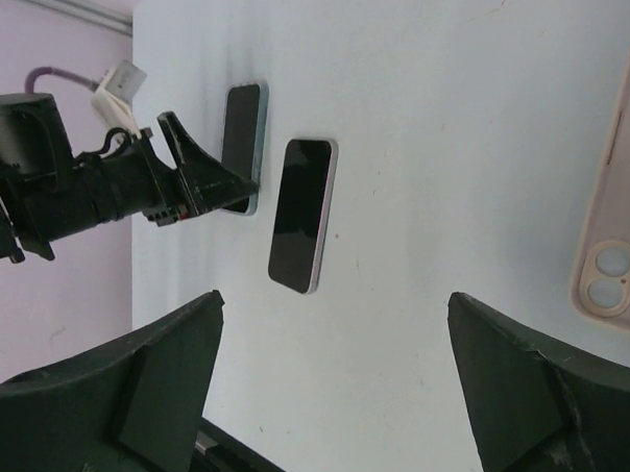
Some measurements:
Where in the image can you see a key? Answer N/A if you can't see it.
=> N/A
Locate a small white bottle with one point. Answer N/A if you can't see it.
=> N/A
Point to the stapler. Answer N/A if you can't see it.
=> N/A
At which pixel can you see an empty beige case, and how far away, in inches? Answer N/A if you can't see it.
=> [625, 198], 8.1 inches
